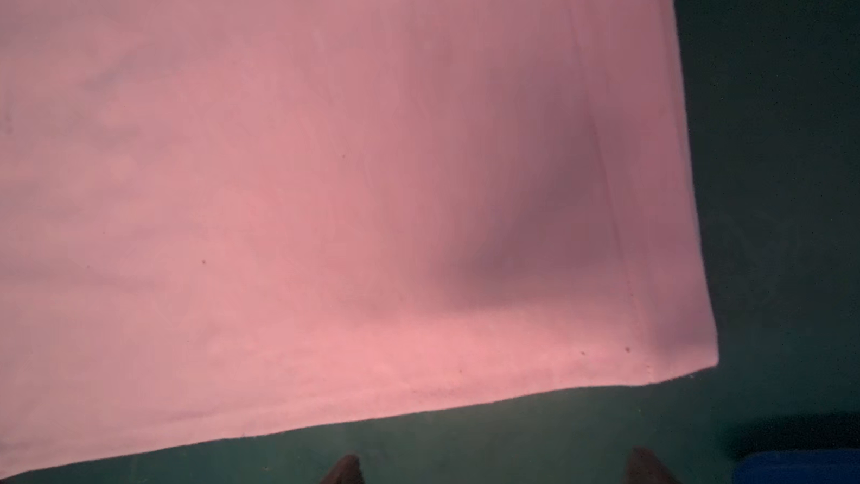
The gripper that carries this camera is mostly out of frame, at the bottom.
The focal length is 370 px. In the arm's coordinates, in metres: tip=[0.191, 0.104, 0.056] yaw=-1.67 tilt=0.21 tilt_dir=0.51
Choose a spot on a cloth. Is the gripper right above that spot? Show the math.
Cloth: pixel (327, 189)
Spot straight below the gripper: (495, 375)
Gap right in the picture: about -0.057 m
Gap up in the picture: about 0.064 m
Picture right, in the arm's axes = (cos(yaw), sin(yaw)) = (cos(-1.67), sin(-1.67)) = (-0.099, -0.995)
Picture up, in the arm's axes = (-sin(yaw), cos(yaw)) = (0.995, -0.099)
Move = gap right * picture right + gap up * picture up = -0.057 * (-0.099, -0.995) + 0.064 * (0.995, -0.099) = (0.069, 0.050) m
Target = tip + move = (0.191, 0.104) + (0.069, 0.050) = (0.260, 0.154) m
Distance to move = sqrt(0.069^2 + 0.050^2) = 0.085 m
Lined up (within 0.02 m)? 0.085 >= 0.02, so no
